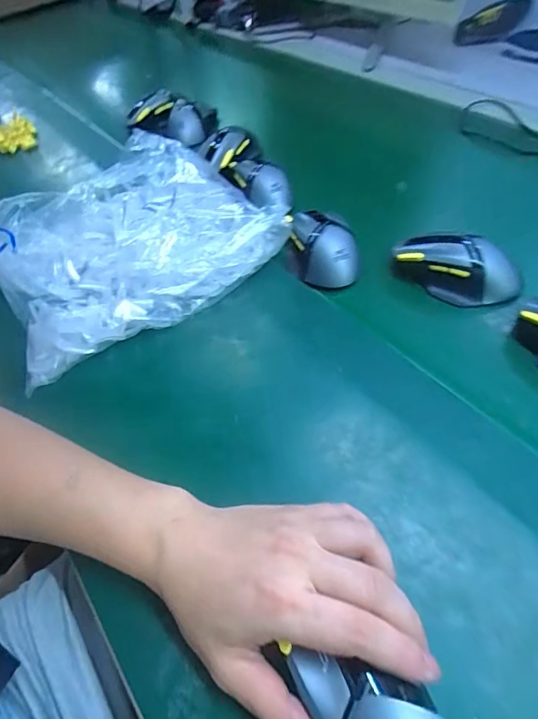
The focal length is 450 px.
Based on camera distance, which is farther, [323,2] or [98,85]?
[98,85]

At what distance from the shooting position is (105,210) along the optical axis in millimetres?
524

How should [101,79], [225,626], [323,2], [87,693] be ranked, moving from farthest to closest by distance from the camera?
[101,79] > [323,2] > [87,693] > [225,626]

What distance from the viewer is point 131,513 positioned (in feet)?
0.906

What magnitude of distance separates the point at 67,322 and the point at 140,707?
12.32 inches

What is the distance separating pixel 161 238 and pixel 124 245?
0.042 m

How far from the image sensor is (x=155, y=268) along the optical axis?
437 mm

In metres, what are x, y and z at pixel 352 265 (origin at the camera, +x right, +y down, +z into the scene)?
(0.082, -0.094, 0.449)

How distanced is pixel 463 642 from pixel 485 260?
12.15 inches

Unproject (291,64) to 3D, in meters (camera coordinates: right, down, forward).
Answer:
(0.042, -0.554, 0.843)

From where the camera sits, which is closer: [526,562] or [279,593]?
[279,593]

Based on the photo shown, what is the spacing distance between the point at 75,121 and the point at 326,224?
1.827 ft

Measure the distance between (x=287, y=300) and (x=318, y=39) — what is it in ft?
2.466

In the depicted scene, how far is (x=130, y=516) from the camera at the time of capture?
27.4 cm

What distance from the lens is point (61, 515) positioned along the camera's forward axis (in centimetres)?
28.2

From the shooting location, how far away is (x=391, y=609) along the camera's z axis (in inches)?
9.36

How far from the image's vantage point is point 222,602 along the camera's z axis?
0.798 feet

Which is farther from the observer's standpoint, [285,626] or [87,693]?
[87,693]

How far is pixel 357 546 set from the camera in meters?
0.259

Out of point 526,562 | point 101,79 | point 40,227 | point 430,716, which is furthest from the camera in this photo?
point 101,79

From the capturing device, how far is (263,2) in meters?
0.978

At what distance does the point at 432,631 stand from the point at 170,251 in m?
0.376

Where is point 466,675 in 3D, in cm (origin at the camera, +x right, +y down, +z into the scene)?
(10.9, 17.4, 25.3)
